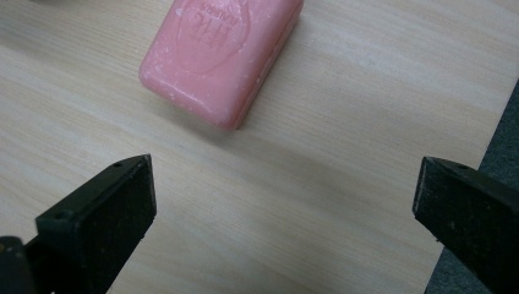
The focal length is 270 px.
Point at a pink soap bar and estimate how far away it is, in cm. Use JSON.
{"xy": [220, 38], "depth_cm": 11.9}
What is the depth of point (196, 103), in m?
0.12
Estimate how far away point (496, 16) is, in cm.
13.1
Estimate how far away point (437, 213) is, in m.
0.08
